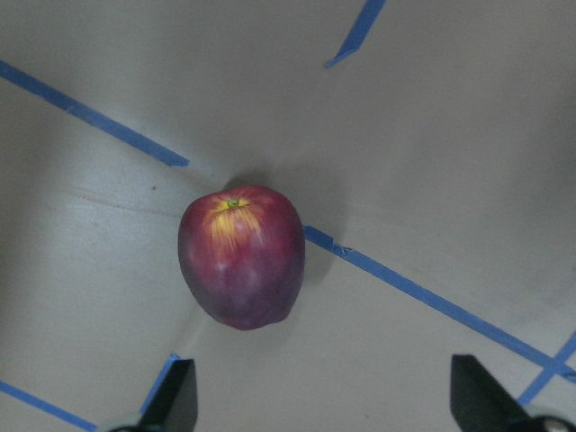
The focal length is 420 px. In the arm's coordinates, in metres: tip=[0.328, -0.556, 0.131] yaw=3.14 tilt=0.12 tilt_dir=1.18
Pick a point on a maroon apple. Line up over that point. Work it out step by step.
Maroon apple: pixel (240, 234)
Where the gripper would land: (315, 256)
Offset right in the image ~ -0.039 m
Offset up in the image ~ 0.036 m
Image right, in the arm's axes = (cos(yaw), sin(yaw)) = (cos(3.14), sin(3.14)) = (-1.000, 0.002)
Image up, in the arm's axes = (-sin(yaw), cos(yaw)) = (-0.002, -1.000)
Move = offset right * image right + offset up * image up = -0.039 * (-1.000, 0.002) + 0.036 * (-0.002, -1.000) = (0.039, -0.036) m
Target = tip + move = (0.328, -0.556) + (0.039, -0.036) = (0.367, -0.592) m
Distance to move = sqrt(0.039**2 + (-0.036)**2) = 0.053 m
Lined up before the move (within 0.02 m)? 0.053 >= 0.02, so no
